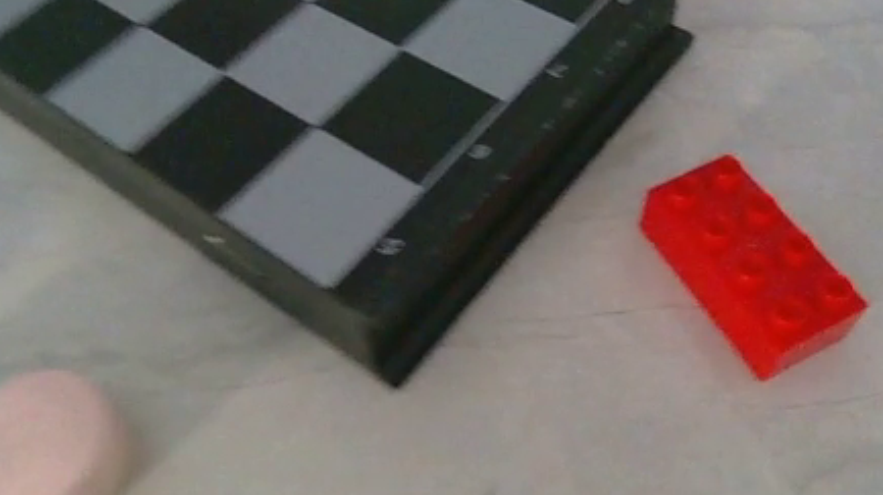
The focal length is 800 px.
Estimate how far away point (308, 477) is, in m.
0.223
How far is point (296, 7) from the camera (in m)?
0.265
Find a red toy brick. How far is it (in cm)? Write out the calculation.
Pixel: (753, 267)
Edge pixels: (682, 176), (819, 349)
Size in pixels = sqrt((819 - 682)**2 + (349 - 176)**2) = 221 px
Physical size ~ 6.3 cm
Distance = focal length * physical size / size in pixels = 800 * 6.3 / 221 = 22.8 cm
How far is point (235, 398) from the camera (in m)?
0.236
